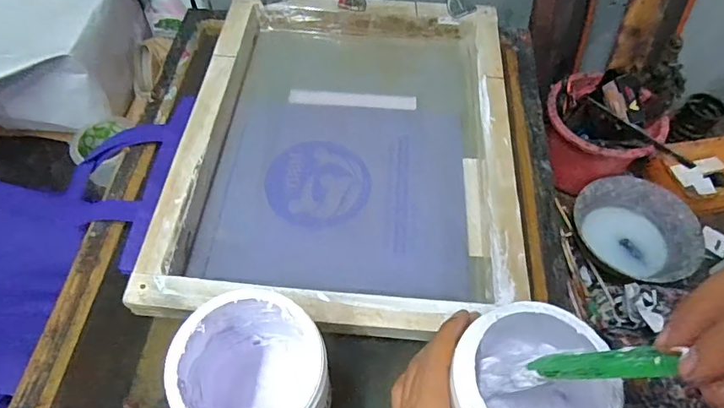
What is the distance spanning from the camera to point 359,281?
471 millimetres

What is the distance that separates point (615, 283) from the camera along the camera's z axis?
2.071 feet

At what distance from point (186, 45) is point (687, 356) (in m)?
0.67

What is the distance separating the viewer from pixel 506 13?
792mm

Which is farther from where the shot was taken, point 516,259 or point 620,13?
point 620,13

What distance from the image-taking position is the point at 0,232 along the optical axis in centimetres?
61.7

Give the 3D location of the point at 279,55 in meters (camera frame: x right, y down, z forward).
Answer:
(-0.112, -0.201, 0.643)

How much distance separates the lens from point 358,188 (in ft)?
1.74

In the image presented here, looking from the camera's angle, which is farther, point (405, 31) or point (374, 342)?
point (405, 31)

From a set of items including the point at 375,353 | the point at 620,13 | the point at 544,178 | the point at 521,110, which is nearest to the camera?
the point at 375,353

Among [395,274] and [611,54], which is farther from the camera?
[611,54]

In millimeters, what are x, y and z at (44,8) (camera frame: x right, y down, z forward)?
(-454, -279, 673)

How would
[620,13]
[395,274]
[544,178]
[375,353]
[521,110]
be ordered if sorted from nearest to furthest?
1. [375,353]
2. [395,274]
3. [544,178]
4. [521,110]
5. [620,13]

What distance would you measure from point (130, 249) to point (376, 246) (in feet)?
0.81

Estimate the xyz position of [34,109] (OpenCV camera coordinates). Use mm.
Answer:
(-484, -139, 692)

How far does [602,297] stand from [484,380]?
37.4cm

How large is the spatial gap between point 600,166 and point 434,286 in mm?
346

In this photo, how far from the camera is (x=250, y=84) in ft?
1.99

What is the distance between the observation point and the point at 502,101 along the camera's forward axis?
555 millimetres

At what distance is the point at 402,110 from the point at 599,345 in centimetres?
37.4

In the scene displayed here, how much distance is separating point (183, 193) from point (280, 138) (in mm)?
140

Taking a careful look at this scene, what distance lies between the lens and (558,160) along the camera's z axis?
0.69 m

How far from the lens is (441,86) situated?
0.62m
